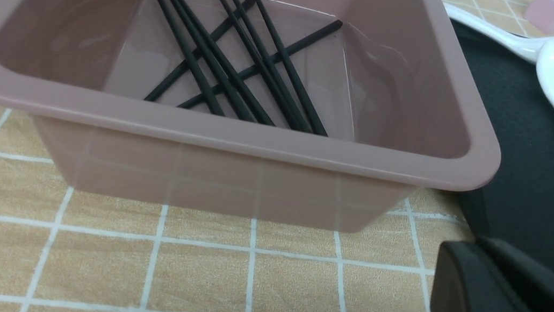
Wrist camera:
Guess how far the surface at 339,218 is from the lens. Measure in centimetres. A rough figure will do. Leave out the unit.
26
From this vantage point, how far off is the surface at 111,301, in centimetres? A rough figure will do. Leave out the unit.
22
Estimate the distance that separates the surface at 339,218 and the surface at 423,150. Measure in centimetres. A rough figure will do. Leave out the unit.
6
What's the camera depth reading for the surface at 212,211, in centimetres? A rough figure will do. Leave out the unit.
26
